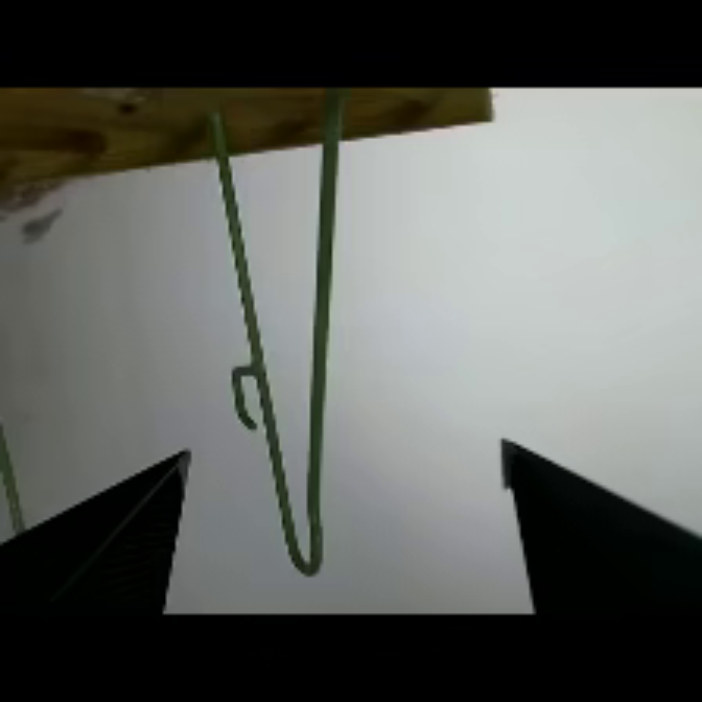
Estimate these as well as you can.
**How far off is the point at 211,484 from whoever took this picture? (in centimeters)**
About 34.4 cm.

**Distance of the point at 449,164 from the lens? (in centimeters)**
About 27.9 cm.

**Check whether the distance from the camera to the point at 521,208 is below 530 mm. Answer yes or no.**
Yes.

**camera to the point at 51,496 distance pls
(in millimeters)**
About 381 mm.

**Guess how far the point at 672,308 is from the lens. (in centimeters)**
About 25.9 cm.

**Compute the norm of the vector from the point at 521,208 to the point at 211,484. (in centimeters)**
About 18.1 cm.

